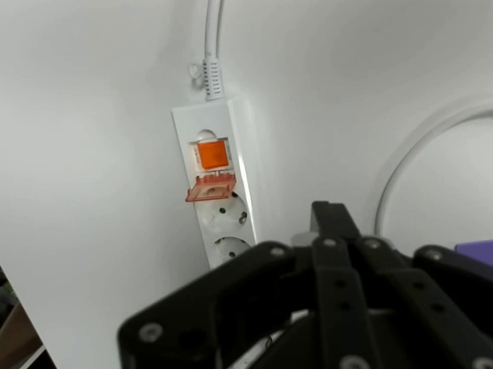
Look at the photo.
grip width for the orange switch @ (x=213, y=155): 2.1 centimeters.
